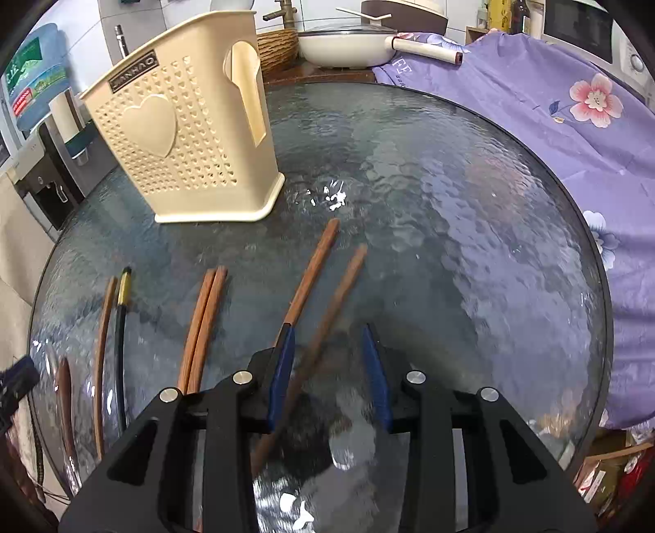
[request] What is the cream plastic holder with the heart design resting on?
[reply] It is resting on the round textured glass tabletop.
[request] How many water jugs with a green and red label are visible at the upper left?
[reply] There is one water jug.
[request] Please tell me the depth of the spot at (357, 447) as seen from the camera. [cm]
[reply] 9.8
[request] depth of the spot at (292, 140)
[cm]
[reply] 27.5
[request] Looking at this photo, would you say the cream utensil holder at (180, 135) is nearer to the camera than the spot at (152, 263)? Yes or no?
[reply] yes
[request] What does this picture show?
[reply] A robot gripper with blue-tipped jaws reaches over a round glass table holding loose chopsticks and a cream plastic holder, with a purple floral cloth and a white pan in the background.
